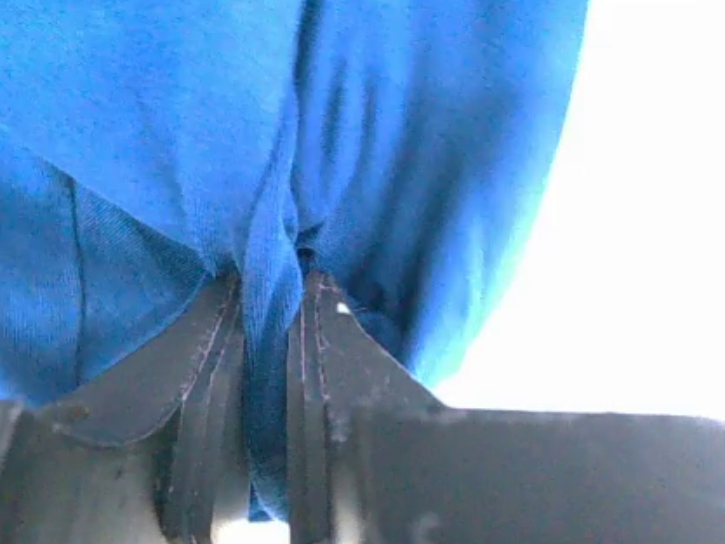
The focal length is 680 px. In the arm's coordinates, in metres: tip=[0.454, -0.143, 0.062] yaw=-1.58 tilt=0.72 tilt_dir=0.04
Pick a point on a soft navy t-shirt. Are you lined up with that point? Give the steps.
Soft navy t-shirt: pixel (122, 42)
Going straight down, the gripper lands at: (274, 285)
Gap right in the picture ≈ -0.029 m
Gap up in the picture ≈ 0.051 m
Picture right, in the arm's axes = (cos(yaw), sin(yaw)) = (cos(-1.58), sin(-1.58)) = (-0.009, -1.000)
Picture up, in the arm's axes = (-sin(yaw), cos(yaw)) = (1.000, -0.009)
Move = gap right · picture right + gap up · picture up = -0.029 · (-0.009, -1.000) + 0.051 · (1.000, -0.009) = (0.051, 0.029) m
New position = tip + move = (0.454, -0.143) + (0.051, 0.029) = (0.505, -0.114) m
Length of the move = √(0.051² + 0.029²) = 0.059 m
Lined up (within 0.02 m)? 0.059 ≥ 0.02, so no
